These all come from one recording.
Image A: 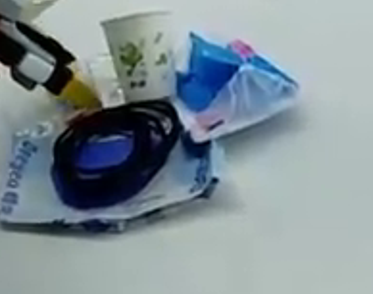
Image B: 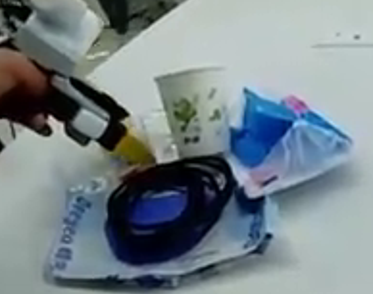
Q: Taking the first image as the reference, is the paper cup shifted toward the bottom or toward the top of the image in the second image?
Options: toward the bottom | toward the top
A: toward the bottom
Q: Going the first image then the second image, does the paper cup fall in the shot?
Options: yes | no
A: yes
